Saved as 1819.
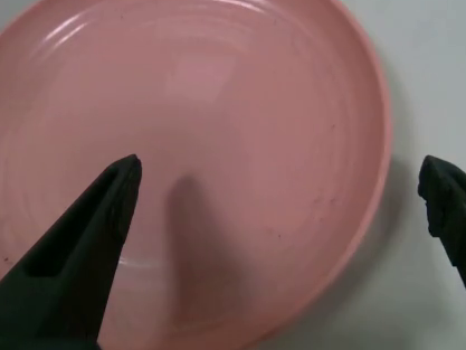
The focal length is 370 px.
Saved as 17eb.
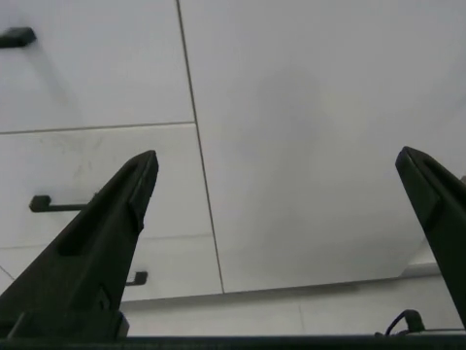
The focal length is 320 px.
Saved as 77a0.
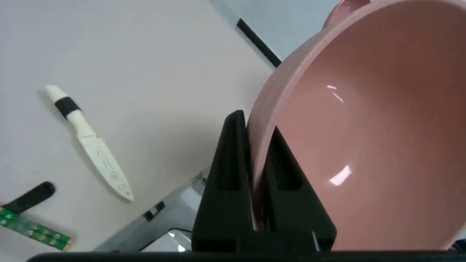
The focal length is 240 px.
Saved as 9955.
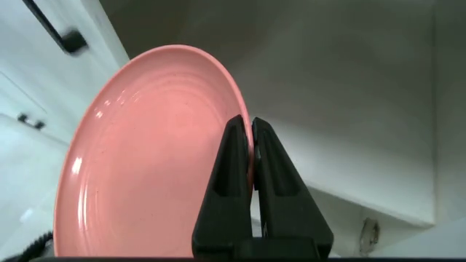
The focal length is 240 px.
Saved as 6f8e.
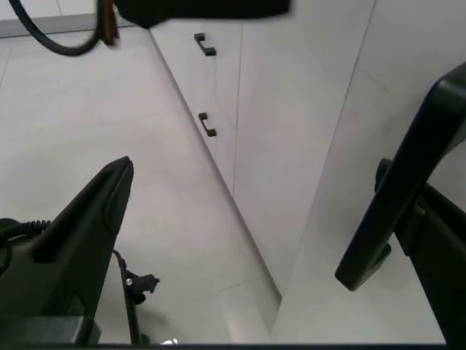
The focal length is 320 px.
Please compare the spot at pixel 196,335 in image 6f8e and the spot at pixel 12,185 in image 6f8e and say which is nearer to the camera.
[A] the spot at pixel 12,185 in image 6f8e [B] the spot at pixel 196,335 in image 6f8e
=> [B] the spot at pixel 196,335 in image 6f8e
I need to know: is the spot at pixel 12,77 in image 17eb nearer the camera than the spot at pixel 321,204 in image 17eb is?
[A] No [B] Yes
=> [B] Yes
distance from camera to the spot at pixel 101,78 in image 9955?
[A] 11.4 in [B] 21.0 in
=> [A] 11.4 in
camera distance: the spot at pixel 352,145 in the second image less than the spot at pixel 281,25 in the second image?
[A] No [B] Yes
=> [A] No
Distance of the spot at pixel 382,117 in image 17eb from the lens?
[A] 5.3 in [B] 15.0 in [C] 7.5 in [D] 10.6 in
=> [B] 15.0 in
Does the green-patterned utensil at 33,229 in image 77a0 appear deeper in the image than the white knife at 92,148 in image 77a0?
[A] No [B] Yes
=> [A] No
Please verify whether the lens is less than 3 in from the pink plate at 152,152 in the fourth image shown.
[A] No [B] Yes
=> [A] No
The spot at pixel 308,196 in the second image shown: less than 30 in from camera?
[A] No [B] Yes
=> [B] Yes
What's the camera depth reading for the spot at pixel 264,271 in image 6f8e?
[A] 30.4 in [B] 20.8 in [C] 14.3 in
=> [A] 30.4 in
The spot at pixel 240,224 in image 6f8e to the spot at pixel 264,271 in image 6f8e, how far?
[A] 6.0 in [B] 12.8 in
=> [A] 6.0 in
